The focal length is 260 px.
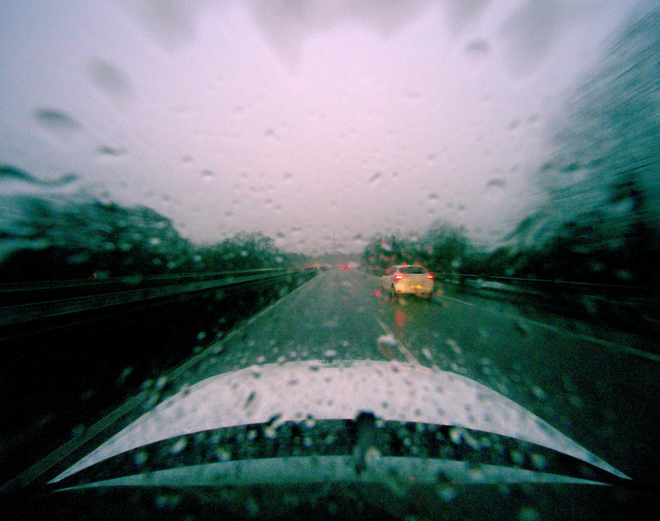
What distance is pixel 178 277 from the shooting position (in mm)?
6476

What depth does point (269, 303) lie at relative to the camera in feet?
34.6

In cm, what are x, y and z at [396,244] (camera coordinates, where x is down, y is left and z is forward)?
(-336, -1445, 5582)

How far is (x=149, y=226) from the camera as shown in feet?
95.6

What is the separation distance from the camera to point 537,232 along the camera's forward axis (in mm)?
17172

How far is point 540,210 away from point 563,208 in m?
2.04

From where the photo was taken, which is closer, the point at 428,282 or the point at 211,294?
the point at 211,294

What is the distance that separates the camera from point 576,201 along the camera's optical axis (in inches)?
480

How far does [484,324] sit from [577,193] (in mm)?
11319

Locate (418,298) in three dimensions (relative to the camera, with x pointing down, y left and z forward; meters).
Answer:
(1.45, -3.40, 9.94)

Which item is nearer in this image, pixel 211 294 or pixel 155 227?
pixel 211 294

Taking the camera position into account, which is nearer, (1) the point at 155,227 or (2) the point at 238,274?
(2) the point at 238,274

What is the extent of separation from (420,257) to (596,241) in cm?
1009

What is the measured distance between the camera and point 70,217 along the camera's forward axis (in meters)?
20.3

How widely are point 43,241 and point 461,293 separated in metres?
26.5

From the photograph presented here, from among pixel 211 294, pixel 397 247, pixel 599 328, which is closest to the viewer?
pixel 211 294

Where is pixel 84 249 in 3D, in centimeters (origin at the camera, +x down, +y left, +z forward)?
(-89, 1995, 2111)

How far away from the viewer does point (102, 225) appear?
76.8 feet

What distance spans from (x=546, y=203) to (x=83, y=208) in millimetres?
31928

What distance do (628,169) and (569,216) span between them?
3461 millimetres

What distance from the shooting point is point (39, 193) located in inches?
833

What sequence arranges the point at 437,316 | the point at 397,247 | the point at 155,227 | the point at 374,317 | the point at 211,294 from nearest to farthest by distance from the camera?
the point at 374,317
the point at 211,294
the point at 437,316
the point at 155,227
the point at 397,247

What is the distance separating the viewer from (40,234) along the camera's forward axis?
19.8 m
